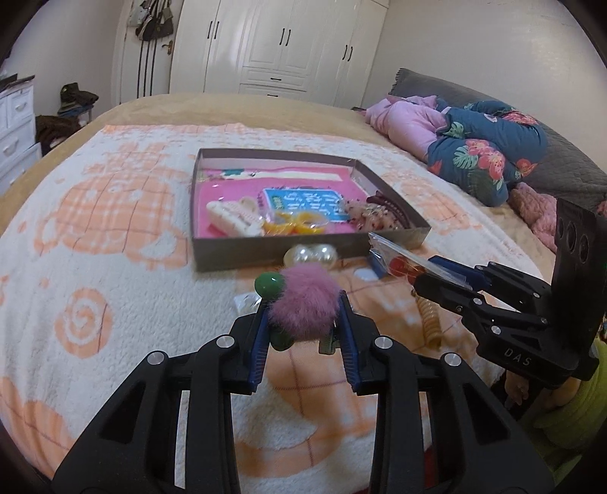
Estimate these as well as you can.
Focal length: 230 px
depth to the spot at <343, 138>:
72 centimetres
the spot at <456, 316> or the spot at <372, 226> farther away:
the spot at <372, 226>
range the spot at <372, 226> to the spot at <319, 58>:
279 centimetres
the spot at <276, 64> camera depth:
204 centimetres
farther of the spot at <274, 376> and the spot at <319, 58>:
the spot at <319, 58>
